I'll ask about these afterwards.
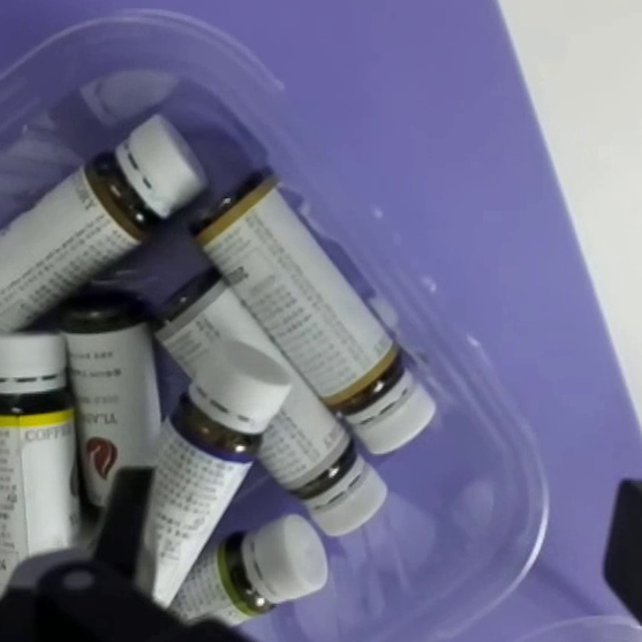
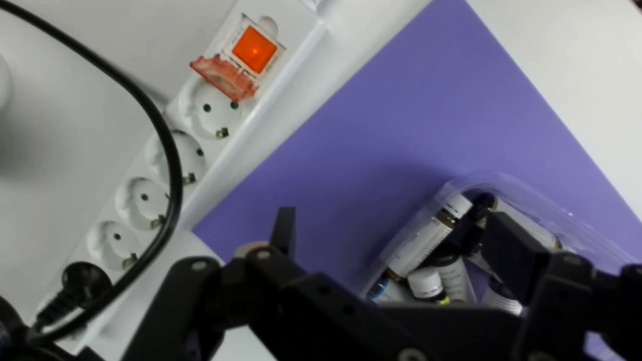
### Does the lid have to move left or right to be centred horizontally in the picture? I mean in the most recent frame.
left

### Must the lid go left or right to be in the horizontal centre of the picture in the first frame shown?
right

